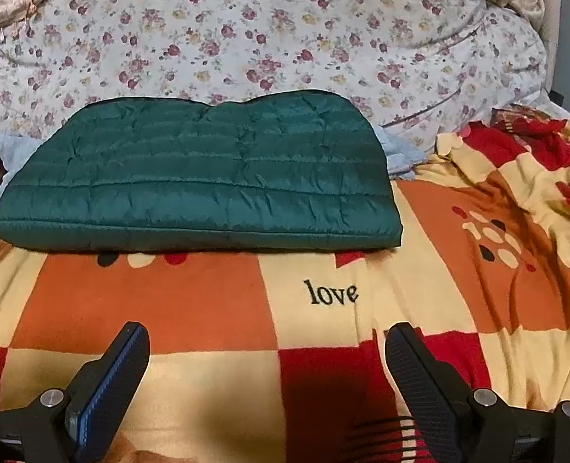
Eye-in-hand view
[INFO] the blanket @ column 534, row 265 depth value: 14.6 inches
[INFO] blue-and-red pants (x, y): Not found
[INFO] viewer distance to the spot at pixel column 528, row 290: 12.5 inches
